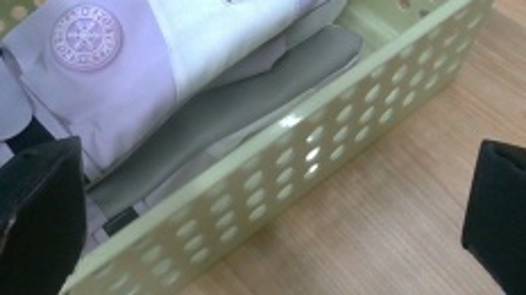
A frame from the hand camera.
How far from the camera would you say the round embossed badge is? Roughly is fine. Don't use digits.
Two hundred ten millimetres

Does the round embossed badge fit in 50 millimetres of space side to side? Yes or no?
Yes

